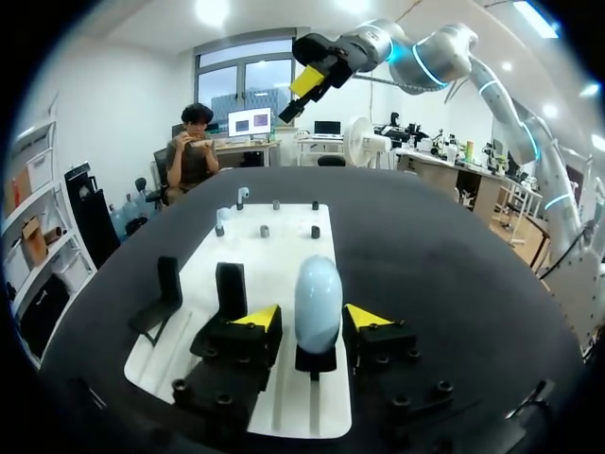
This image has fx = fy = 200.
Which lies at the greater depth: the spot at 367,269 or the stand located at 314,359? I'd go with the spot at 367,269.
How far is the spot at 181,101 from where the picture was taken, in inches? The depth is 81.0 in.
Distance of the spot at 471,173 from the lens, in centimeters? The spot at 471,173 sits about 127.7 cm away.
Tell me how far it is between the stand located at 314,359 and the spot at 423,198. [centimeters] roughly 41.9 cm
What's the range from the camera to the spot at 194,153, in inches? Approximately 46.2 in.
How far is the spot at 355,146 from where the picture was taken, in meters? 1.080 m.
